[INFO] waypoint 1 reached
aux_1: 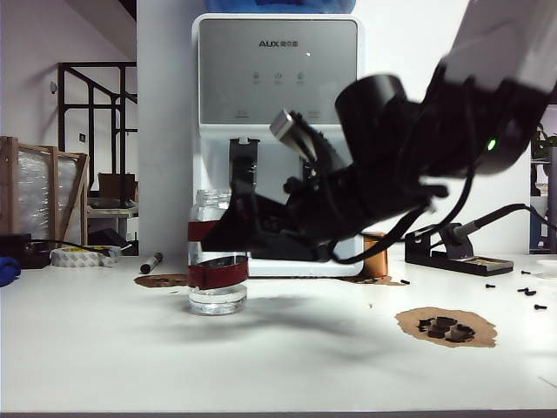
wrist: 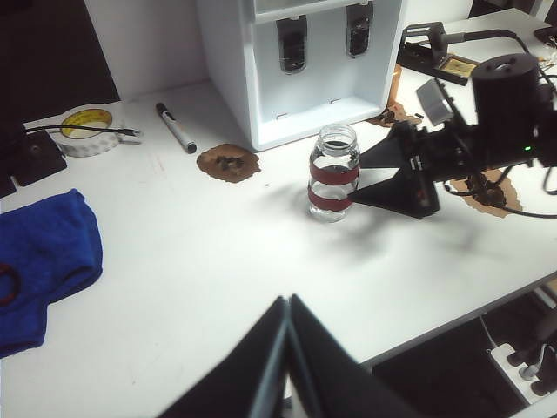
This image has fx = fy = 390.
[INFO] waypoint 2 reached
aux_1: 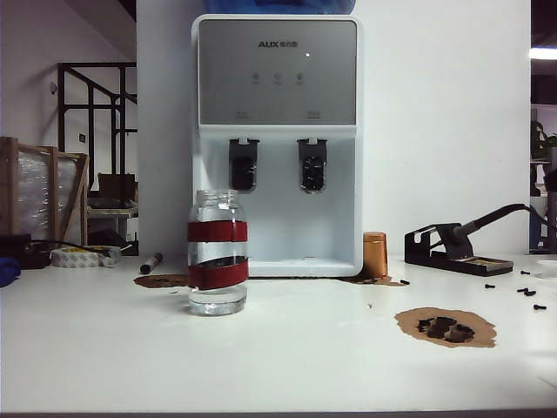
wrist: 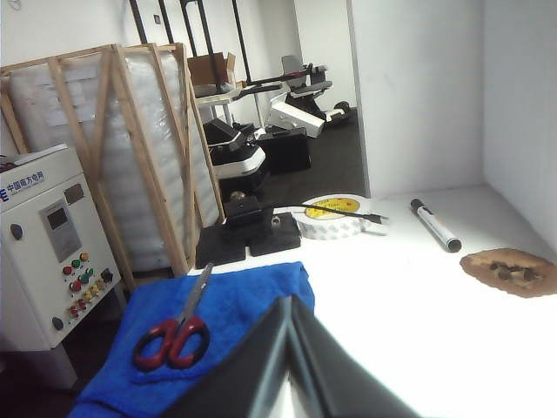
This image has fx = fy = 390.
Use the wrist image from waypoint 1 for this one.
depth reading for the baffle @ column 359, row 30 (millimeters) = 558
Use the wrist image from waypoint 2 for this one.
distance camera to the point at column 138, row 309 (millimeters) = 452
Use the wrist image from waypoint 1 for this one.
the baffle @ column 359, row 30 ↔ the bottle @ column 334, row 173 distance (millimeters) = 230
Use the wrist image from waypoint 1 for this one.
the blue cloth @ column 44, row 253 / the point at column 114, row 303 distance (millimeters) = 113
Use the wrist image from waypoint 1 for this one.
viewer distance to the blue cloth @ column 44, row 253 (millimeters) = 497
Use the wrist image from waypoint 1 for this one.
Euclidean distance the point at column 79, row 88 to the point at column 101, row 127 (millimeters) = 128
